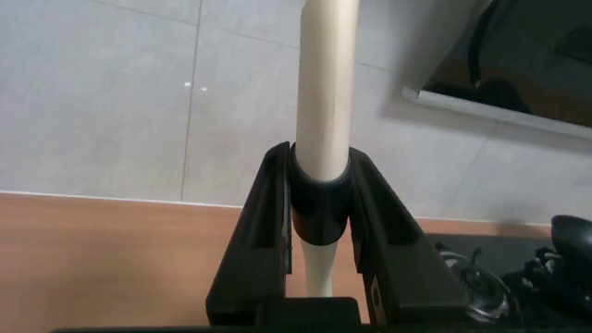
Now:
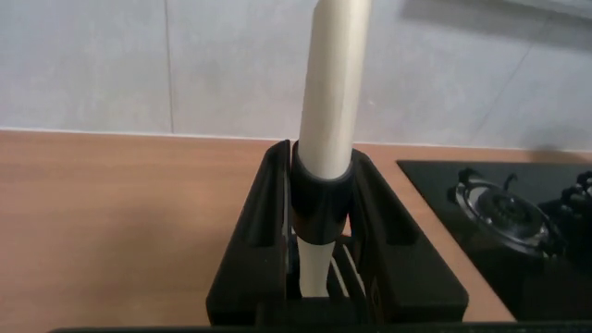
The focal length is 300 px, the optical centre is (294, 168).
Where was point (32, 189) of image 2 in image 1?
[62, 254]
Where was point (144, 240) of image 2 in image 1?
[158, 306]
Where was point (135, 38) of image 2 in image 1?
[162, 125]
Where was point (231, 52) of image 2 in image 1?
[240, 138]
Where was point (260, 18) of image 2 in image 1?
[266, 114]
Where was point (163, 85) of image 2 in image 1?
[179, 162]
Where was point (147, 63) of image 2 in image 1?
[168, 144]
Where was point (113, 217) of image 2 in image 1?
[131, 283]
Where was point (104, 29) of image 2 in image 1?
[137, 118]
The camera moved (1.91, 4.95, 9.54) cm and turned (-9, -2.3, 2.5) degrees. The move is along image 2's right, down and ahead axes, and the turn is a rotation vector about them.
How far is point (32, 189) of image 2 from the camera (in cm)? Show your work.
Match in image 1: (62, 254)
Lens distortion: small
Corrected for the turn = (62, 254) rotated by (9, 2.3, -2.5) degrees = (91, 212)
Shift in x = 91 - 32 = 59 px
Pixels from centre = 91 - 294 = -203 px
Depth = (focal length * move right - pixels from centre * move ahead) / shift = (300 * 1.91 - (-203) * 9.54) / 59 = (573 - (-1936.62)) / 59 = 2509.62 / 59 = 42.5 cm
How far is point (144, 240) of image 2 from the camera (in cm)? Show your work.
Match in image 1: (158, 306)
Lens distortion: small
Corrected for the turn = (158, 306) rotated by (9, 2.3, -2.5) degrees = (184, 256)
Shift in x = 184 - 144 = 40 px
Pixels from centre = 184 - 294 = -110 px
Depth = (focal length * move right - pixels from centre * move ahead) / shift = (300 * 1.91 - (-110) * 9.54) / 40 = (573 - (-1049.4)) / 40 = 1622.4 / 40 = 40.6 cm
